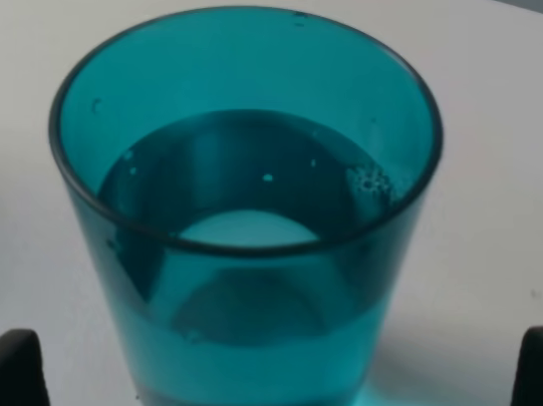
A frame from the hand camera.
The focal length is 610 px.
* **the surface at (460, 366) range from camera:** 18.5cm
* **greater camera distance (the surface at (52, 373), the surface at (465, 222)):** the surface at (465, 222)
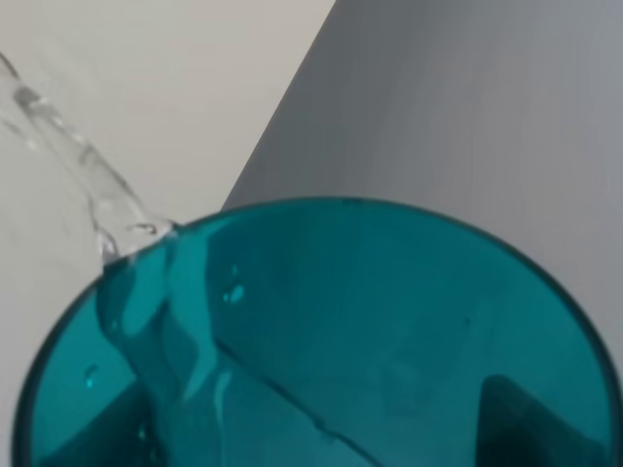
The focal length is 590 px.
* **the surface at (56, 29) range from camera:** 23.2cm
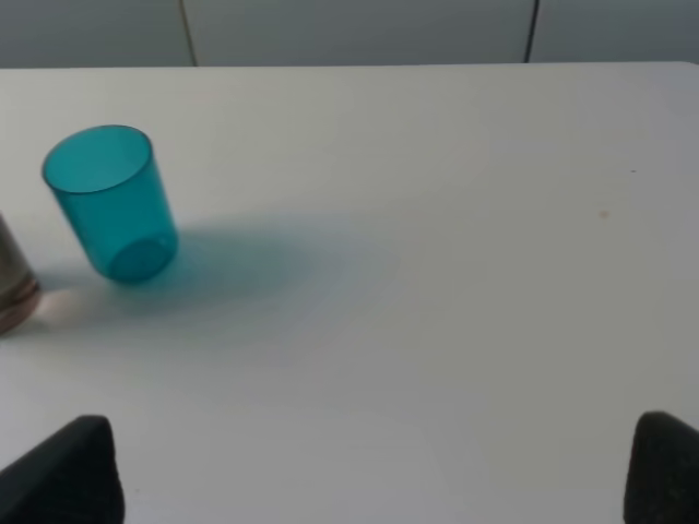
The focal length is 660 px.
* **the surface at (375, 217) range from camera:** 49.8cm
